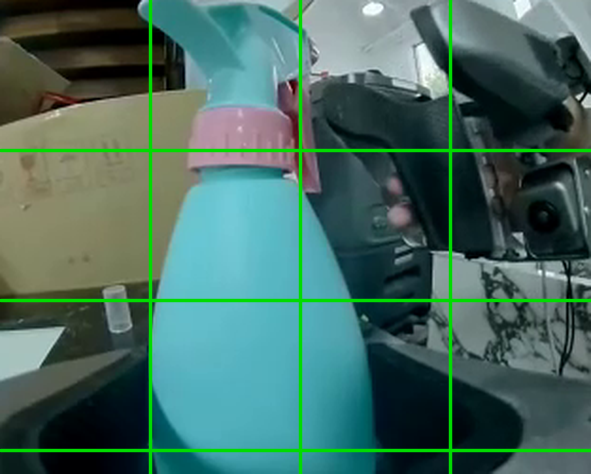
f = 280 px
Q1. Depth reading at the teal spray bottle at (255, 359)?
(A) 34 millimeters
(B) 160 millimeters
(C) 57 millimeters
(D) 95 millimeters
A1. C

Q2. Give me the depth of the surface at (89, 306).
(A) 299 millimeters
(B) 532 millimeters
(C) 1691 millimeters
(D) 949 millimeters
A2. A

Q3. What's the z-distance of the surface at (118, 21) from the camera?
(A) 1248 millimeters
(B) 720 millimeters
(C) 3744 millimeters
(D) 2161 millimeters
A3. A

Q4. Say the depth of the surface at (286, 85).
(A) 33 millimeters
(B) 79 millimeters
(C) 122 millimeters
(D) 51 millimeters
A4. B

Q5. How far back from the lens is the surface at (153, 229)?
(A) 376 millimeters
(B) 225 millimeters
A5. A

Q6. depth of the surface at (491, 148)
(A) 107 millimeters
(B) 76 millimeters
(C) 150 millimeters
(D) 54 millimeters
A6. C

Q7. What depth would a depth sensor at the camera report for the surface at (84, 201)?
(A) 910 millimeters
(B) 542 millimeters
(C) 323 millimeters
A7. C

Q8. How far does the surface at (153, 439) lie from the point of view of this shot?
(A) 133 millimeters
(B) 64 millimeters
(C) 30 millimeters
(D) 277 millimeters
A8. B

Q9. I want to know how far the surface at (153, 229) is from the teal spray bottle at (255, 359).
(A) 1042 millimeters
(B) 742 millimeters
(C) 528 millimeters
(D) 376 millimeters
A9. D

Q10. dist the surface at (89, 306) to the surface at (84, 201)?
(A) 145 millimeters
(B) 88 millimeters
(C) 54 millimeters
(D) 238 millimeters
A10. A

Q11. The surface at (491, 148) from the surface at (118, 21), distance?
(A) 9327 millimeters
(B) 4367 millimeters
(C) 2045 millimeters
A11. C

